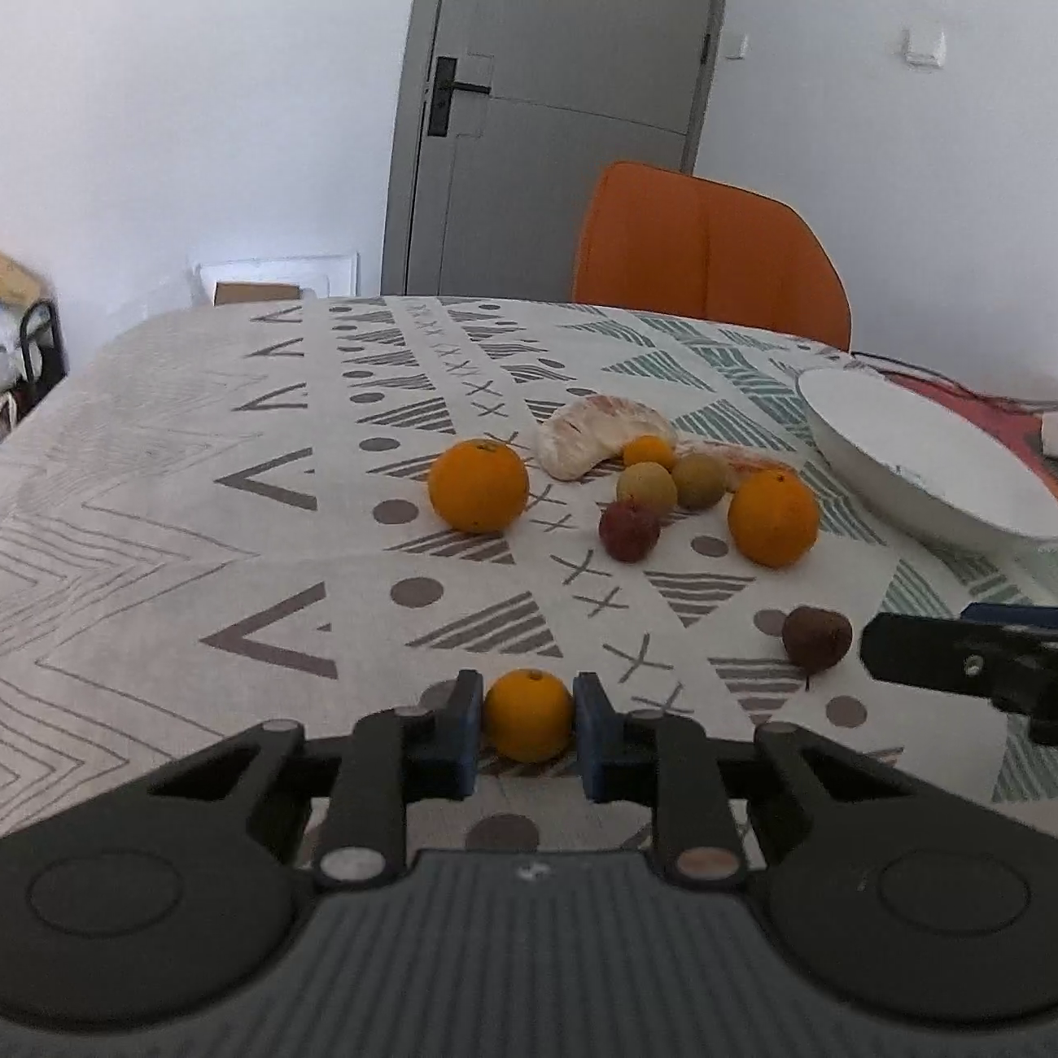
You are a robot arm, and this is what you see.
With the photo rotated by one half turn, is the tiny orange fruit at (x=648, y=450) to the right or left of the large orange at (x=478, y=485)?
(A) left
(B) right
(A) left
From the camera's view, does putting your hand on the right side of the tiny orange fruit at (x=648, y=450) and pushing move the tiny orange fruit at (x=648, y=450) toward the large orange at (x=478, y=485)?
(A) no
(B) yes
(B) yes
